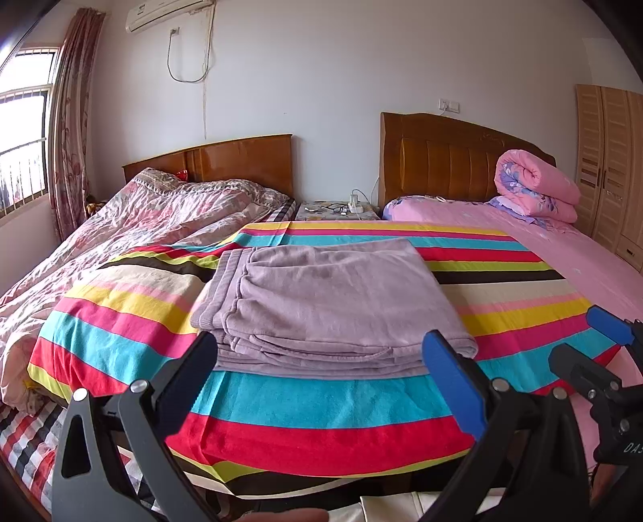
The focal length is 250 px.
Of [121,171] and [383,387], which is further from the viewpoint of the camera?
[121,171]

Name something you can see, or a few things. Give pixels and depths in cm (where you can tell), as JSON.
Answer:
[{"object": "rumpled floral quilt", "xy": [132, 225], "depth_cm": 119.1}, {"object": "rolled pink comforter", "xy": [533, 184]}, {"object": "wooden headboard", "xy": [441, 161], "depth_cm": 143.6}, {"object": "small nightstand", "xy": [337, 210], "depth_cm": 152.7}, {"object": "pants", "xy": [329, 304], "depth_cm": 27.9}, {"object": "striped blanket", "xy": [321, 412], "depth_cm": 20.6}]

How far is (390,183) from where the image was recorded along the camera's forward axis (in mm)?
1545

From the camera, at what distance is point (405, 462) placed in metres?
0.154

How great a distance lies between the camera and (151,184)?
1.373m

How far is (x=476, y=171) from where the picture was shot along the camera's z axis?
1441 mm

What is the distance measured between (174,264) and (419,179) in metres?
1.524

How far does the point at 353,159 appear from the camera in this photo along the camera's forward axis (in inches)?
63.16

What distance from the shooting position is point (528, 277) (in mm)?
400

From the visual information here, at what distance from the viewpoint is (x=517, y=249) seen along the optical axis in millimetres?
522

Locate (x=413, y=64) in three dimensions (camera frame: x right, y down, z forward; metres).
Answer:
(0.671, -1.438, 1.253)

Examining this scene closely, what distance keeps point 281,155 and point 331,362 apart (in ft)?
5.236

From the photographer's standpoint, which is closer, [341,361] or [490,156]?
[341,361]

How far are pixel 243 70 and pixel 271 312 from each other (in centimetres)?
181.6

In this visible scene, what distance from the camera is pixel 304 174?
165.8 centimetres

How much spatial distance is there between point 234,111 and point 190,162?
0.500 metres

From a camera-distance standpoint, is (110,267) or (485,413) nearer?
(485,413)

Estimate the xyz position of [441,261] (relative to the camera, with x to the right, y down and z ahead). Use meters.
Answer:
(0.249, -0.007, 0.468)
